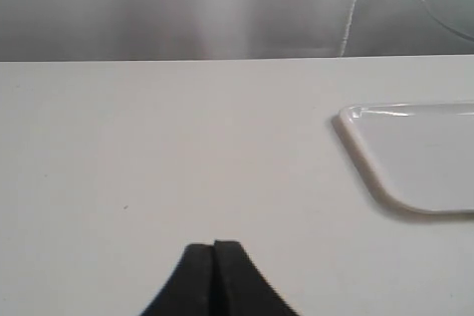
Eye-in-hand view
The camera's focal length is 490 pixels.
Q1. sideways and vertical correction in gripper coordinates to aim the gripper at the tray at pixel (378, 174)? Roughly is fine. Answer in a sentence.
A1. It's 15 centimetres right and 9 centimetres down in the gripper's frame.

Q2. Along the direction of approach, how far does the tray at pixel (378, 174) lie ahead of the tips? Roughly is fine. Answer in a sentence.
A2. I'd say 31 centimetres.

